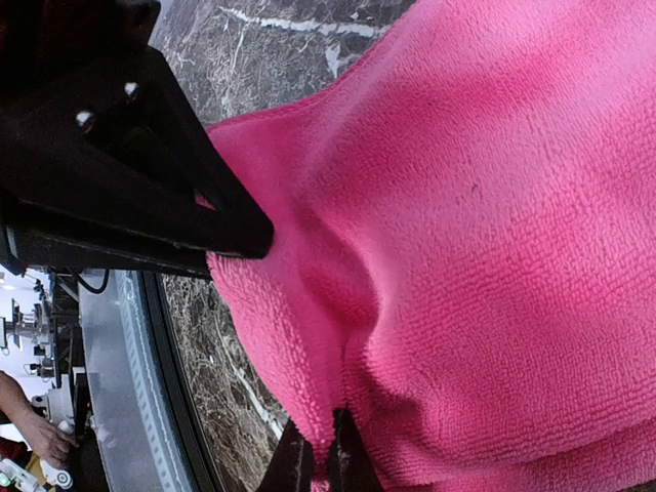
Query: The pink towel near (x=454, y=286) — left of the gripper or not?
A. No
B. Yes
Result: A
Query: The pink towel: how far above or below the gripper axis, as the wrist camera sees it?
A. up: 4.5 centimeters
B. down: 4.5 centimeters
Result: A
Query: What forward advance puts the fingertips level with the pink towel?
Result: 0.5 centimeters.
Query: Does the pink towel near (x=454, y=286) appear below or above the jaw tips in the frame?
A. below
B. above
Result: B
